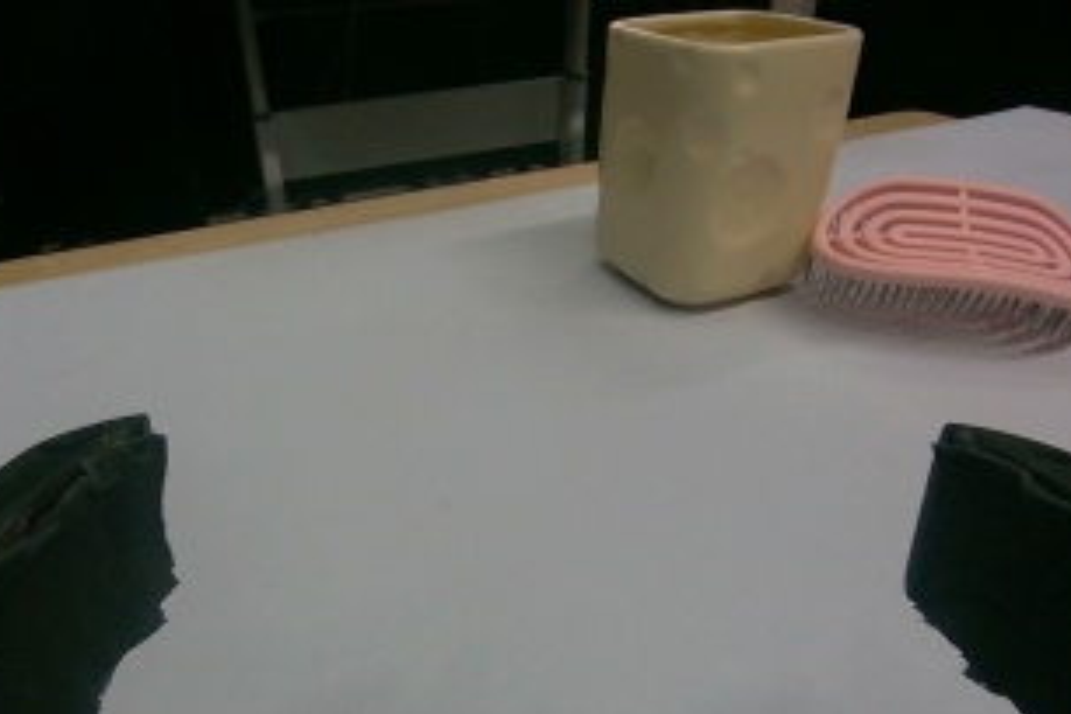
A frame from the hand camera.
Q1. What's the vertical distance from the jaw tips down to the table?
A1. roughly 3.5 inches

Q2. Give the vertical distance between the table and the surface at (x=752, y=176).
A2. roughly 2.4 inches

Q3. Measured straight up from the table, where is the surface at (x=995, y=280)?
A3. roughly 1.2 inches

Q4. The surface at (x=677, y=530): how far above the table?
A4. roughly 0.0 inches

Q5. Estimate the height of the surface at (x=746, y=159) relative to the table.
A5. roughly 2.7 inches

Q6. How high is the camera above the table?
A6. roughly 6.3 inches

